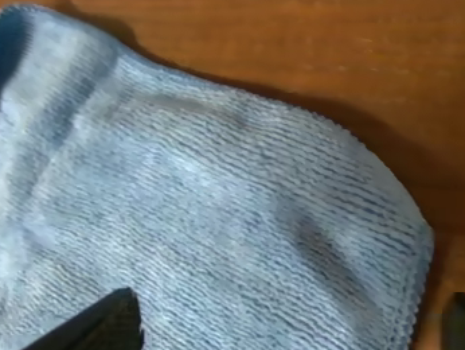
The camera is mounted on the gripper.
Operator: How far does the arm still need to advance before the fingertips are even with the cloth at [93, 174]?
Robot: 7.7 centimetres
Operator: Could you work out how far sideways the hand has to go to line up with the cloth?
Robot: Left: 7.4 centimetres
